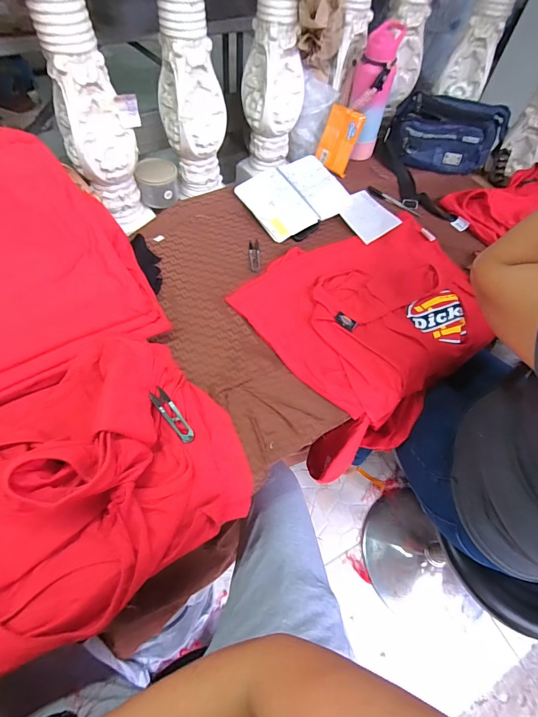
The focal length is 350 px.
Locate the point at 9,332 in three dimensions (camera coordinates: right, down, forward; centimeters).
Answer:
(-44.1, -4.3, 59.4)

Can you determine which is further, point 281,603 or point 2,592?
point 281,603

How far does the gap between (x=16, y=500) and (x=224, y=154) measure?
1359 millimetres

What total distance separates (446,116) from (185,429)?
93.9 centimetres

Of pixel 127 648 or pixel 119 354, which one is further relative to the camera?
pixel 127 648

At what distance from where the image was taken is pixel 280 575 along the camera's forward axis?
20.95 inches

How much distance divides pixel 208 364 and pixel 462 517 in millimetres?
502

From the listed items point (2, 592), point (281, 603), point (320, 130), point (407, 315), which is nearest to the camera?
point (2, 592)

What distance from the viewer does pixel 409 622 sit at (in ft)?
3.14

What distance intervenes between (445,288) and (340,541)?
2.561 feet

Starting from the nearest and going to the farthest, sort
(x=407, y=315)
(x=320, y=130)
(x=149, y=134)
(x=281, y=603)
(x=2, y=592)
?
(x=2, y=592)
(x=281, y=603)
(x=407, y=315)
(x=320, y=130)
(x=149, y=134)

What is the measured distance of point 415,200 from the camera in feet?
2.88

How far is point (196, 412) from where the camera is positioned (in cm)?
54.1

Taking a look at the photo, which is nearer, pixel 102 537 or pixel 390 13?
pixel 102 537

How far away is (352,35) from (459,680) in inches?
63.05

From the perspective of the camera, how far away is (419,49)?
87.6 cm

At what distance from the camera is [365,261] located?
77.5 centimetres

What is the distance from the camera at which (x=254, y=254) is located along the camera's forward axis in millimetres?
765

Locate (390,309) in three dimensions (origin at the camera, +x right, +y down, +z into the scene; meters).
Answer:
(0.242, -0.097, 0.701)

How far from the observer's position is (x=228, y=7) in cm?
103.8

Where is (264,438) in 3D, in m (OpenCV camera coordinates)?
(-0.007, 0.125, 0.548)

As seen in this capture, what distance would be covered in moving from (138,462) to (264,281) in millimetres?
425

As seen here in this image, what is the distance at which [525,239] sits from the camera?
0.44 meters
